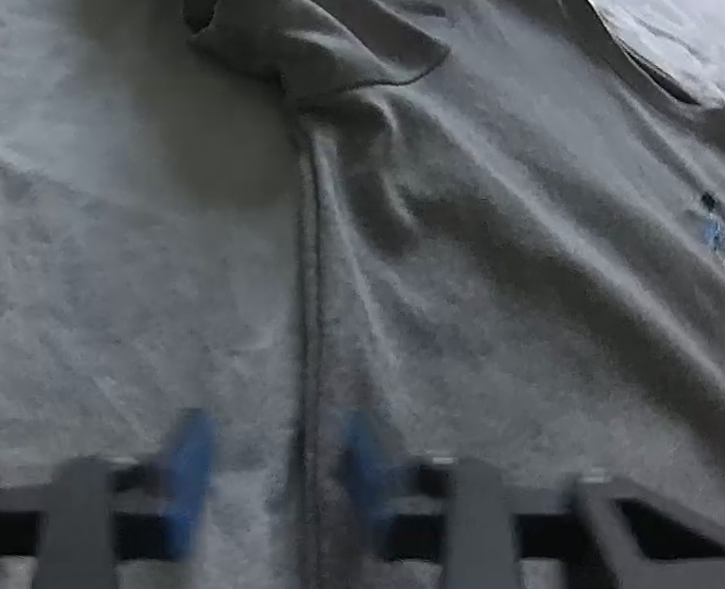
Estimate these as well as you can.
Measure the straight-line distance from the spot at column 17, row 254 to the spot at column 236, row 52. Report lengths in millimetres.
106 millimetres
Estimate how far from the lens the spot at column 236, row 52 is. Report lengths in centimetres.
22.7 centimetres
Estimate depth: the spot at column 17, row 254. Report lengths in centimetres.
16.4 centimetres
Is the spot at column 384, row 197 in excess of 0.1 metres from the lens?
yes
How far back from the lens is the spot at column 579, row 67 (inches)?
14.5 inches
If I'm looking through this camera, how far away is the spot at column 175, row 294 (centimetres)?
18.0 centimetres
